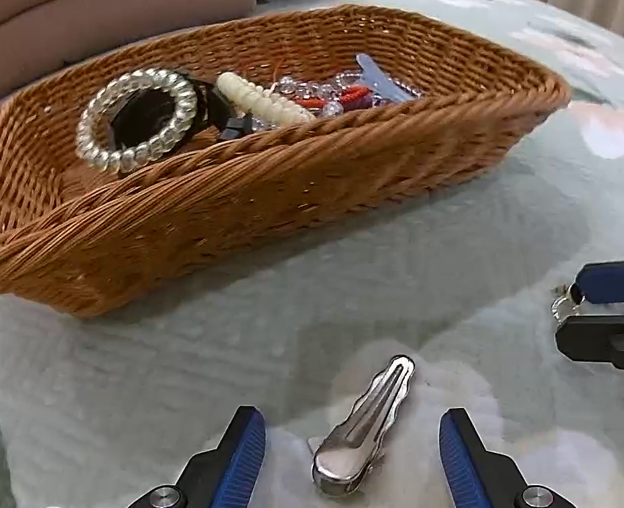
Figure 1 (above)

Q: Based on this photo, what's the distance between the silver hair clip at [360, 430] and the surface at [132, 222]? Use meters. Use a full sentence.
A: The direct distance between the silver hair clip at [360, 430] and the surface at [132, 222] works out to 0.087 m.
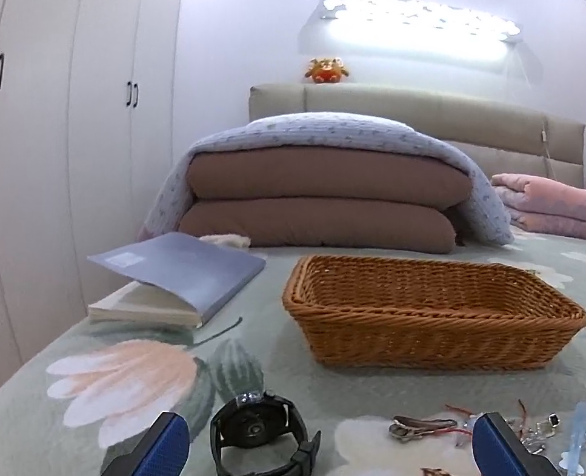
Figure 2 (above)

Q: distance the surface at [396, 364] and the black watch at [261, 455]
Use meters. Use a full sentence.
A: A string stretched from the surface at [396, 364] to the black watch at [261, 455] would measure 0.151 m.
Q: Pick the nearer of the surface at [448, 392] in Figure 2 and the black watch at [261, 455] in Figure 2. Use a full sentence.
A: In the depth comparison of the surface at [448, 392] in Figure 2 and the black watch at [261, 455] in Figure 2, the closer one is the black watch at [261, 455] in Figure 2.
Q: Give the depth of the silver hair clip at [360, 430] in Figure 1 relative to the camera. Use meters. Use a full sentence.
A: The estimated depth of the silver hair clip at [360, 430] in Figure 1 from the camera is 0.113 m.
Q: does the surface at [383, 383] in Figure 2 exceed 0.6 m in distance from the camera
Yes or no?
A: no
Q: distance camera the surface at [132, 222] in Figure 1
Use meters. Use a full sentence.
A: From where the picture was taken, the surface at [132, 222] in Figure 1 is about 0.103 m away.
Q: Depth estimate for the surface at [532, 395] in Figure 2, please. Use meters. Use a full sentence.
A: The estimated depth of the surface at [532, 395] in Figure 2 from the camera is 0.250 m.
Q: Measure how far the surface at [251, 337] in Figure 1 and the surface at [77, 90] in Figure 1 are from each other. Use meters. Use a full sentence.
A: The direct distance between the surface at [251, 337] in Figure 1 and the surface at [77, 90] in Figure 1 works out to 0.198 m.
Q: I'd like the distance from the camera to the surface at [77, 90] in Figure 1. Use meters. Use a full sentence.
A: The camera sees the surface at [77, 90] in Figure 1 at a depth of 0.216 m.
